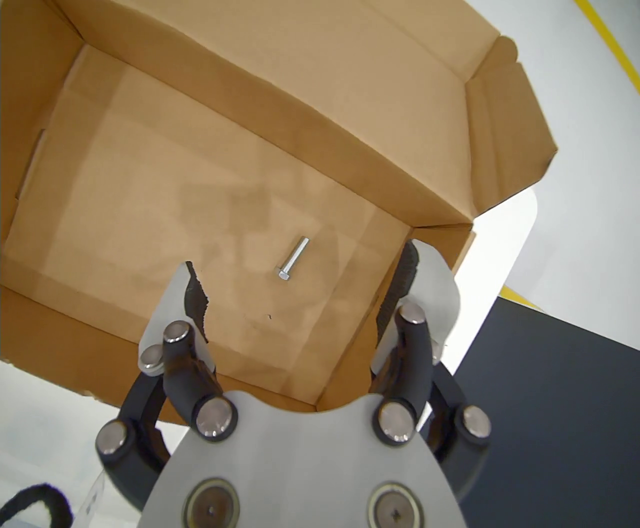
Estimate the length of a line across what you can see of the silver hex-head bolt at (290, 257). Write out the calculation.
Real size ≈ 3.9 cm
Endpoints: (280, 277), (302, 237)
Size in pixels = √((302 − 280)² + (277 − 237)²) = 46 px
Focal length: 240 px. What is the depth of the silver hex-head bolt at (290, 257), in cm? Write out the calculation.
Distance from the camera = focal length × real size ÷ size in pixels = 240 × 3.9 ÷ 46 = 20.3 cm
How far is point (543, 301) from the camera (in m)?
1.263
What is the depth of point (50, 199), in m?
0.177
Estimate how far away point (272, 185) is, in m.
0.202
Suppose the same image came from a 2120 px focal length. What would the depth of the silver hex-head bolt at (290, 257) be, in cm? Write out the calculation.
Distance from the camera = focal length × real size ÷ size in pixels = 2120 × 3.9 ÷ 46 = 179.7 cm
